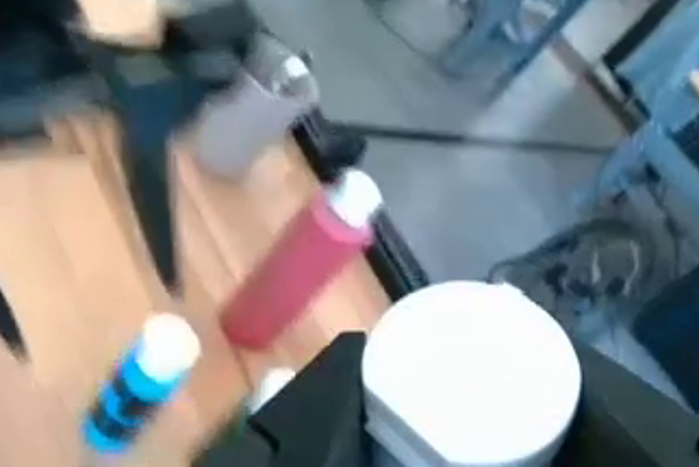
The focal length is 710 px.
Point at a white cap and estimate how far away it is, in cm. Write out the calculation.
Location: (170, 346)
Edge pixels: (142, 370), (188, 324)
Span in the image = sqrt((188 - 142)**2 + (370 - 324)**2) = 65 px
Physical span ~ 3.3 cm
Depth = focal length * physical span / span in the image = 710 * 3.3 / 65 = 36.0 cm
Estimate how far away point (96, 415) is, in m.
0.402
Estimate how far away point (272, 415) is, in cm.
7.6
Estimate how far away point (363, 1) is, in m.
3.517
